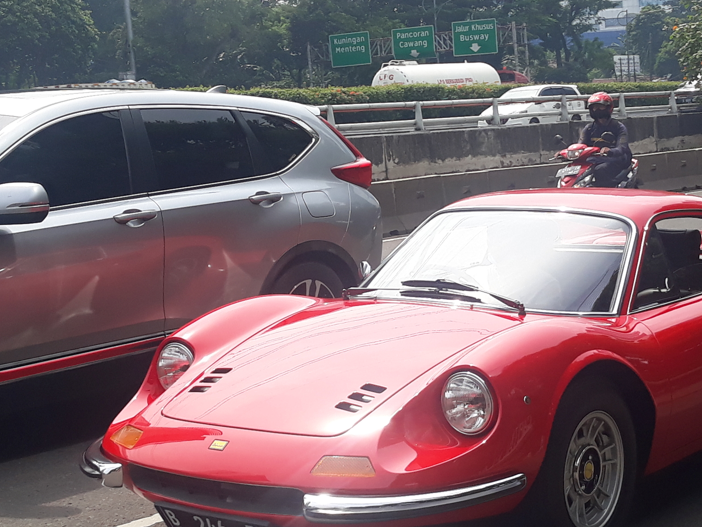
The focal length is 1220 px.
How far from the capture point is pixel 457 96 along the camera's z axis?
41984 mm

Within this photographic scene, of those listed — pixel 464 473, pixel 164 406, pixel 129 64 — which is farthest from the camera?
pixel 129 64

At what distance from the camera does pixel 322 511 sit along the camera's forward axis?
364 cm

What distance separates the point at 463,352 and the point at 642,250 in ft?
4.00

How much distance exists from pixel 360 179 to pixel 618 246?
297 centimetres

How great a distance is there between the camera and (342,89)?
3565 cm

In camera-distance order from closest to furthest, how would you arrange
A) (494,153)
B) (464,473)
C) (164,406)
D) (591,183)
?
(464,473) < (164,406) < (591,183) < (494,153)

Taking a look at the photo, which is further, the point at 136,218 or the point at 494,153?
the point at 494,153

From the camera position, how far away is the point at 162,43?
62.5m

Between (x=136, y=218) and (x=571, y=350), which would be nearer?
(x=571, y=350)

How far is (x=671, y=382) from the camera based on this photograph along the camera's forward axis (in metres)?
4.57

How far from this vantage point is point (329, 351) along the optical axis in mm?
4466

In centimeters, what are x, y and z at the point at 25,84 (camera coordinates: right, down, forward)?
(-1758, -972, 6762)

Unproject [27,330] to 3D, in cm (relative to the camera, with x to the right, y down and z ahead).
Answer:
(-155, 32, 598)

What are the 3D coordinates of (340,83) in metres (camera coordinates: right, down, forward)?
(-0.54, -9.87, 67.24)

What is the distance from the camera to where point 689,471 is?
5.42m

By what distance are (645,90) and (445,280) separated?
46.2m

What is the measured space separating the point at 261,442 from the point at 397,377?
0.50 m

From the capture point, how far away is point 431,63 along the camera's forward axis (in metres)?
66.4

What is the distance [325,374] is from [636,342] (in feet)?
3.86

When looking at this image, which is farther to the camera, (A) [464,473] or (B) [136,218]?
(B) [136,218]

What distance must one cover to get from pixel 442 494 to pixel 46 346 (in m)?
2.96

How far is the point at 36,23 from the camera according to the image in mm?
62366
